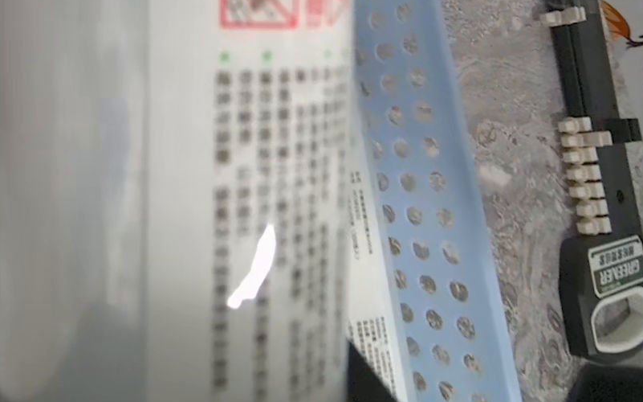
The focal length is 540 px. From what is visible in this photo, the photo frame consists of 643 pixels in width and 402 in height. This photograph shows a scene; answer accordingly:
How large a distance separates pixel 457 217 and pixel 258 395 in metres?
0.205

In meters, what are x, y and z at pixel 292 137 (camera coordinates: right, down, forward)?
(-0.004, -0.007, 0.068)

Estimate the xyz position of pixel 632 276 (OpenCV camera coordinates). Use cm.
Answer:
(21.5, 4.2, 49.5)

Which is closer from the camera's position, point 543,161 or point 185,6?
point 185,6

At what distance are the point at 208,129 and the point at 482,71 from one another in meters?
0.379

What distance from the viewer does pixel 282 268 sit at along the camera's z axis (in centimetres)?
7.1

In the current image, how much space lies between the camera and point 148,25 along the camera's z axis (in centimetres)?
5.5

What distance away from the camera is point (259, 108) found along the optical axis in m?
0.064

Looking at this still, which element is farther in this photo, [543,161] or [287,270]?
[543,161]

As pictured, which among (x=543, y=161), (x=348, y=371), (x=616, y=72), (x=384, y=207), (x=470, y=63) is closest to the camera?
(x=348, y=371)

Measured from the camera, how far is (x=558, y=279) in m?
0.461

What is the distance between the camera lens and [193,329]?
67 mm

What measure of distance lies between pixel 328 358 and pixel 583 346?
416 millimetres

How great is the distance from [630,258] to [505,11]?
19.4cm

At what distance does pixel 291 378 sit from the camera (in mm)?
76

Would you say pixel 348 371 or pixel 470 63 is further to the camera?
pixel 470 63

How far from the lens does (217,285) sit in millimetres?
67

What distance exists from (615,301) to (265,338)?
17.94 inches

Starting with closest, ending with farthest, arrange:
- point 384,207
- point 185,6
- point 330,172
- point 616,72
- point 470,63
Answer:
point 185,6 < point 330,172 < point 384,207 < point 470,63 < point 616,72

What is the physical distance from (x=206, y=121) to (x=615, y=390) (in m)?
0.144

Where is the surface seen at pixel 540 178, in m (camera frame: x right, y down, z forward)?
(0.150, -0.021, 0.454)

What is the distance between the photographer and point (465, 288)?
277mm

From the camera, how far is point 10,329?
0.219 feet
